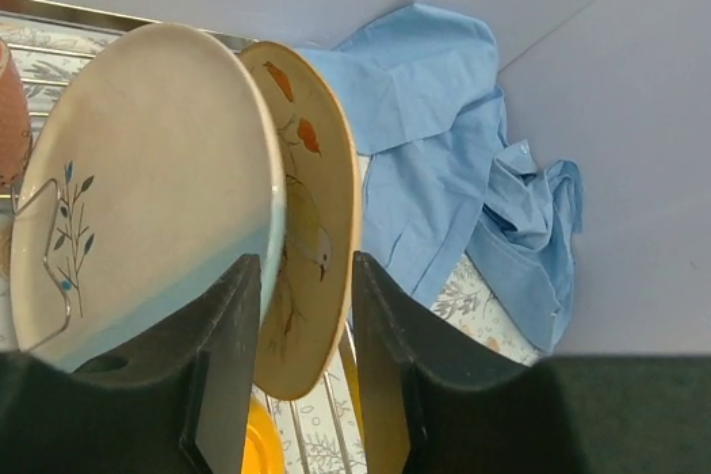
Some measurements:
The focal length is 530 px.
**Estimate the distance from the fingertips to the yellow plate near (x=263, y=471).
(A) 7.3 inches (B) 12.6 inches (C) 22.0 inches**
(A) 7.3 inches

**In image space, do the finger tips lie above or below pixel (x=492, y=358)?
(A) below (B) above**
(B) above

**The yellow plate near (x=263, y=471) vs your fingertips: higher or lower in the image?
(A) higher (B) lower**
(B) lower

